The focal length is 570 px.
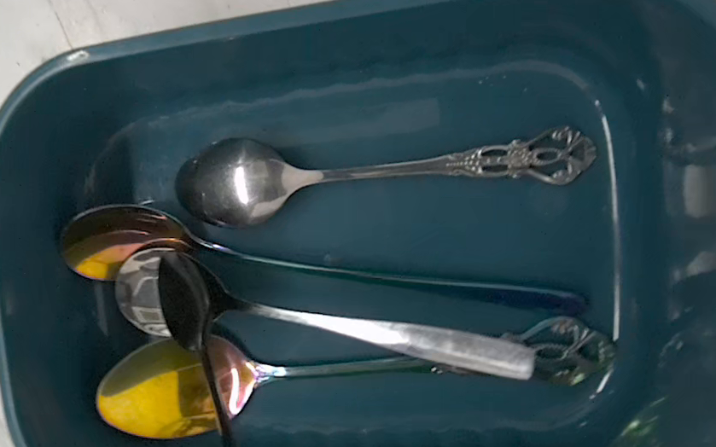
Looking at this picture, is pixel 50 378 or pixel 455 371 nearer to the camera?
pixel 50 378

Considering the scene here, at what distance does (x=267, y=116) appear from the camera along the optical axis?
0.784 feet

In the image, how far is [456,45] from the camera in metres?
0.217

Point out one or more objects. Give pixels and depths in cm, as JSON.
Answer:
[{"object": "slim black metal spoon", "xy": [184, 303], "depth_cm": 23.1}]

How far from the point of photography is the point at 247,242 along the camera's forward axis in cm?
24.5

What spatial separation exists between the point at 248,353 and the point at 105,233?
8.0cm

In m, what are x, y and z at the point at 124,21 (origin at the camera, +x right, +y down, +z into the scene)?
(-0.105, -0.085, 0.242)

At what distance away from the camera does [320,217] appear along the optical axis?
0.802ft

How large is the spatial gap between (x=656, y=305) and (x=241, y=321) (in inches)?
6.06

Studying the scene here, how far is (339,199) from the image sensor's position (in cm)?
24.4

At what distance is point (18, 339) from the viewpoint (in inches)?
7.69

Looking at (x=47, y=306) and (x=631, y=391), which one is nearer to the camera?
(x=47, y=306)

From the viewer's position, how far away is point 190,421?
0.227 m

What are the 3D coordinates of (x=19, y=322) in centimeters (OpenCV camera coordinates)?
(-13.0, 3.6, 19.6)

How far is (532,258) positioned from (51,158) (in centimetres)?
19.6

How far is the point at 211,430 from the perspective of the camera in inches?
9.72

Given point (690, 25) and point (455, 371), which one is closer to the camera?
point (690, 25)

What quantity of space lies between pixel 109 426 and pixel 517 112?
208 mm
